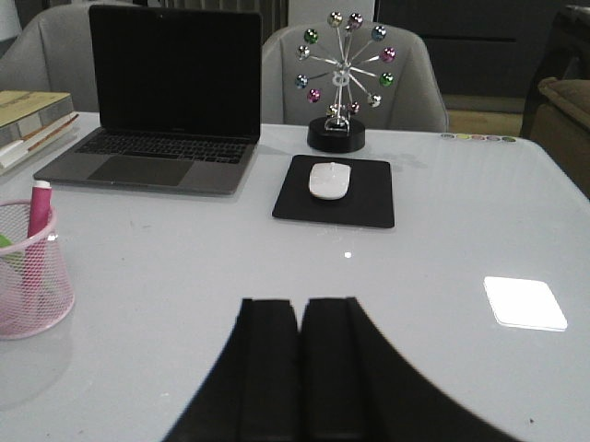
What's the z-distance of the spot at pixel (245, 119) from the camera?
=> about 0.819 metres
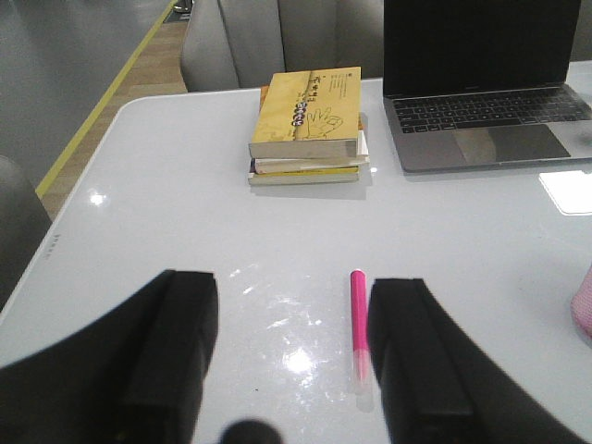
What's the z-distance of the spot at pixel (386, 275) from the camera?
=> about 0.494 metres
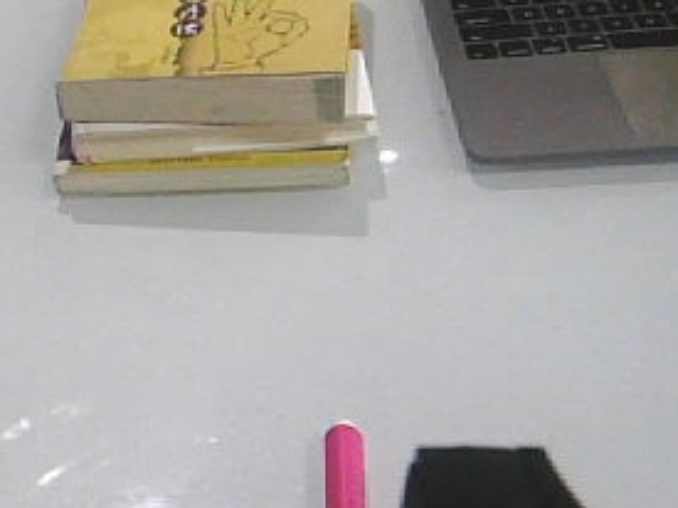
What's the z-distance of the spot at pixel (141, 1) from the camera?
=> about 0.644 metres
